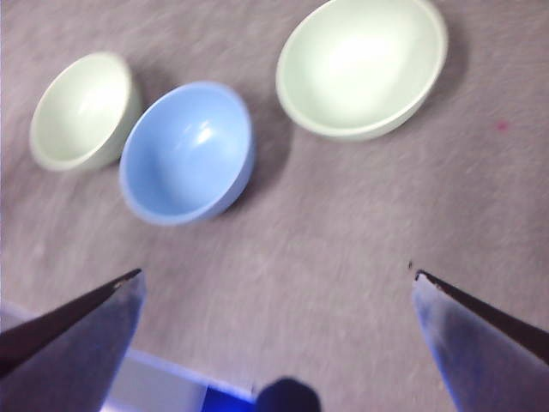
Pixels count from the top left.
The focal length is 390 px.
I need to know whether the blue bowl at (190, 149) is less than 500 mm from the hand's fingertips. yes
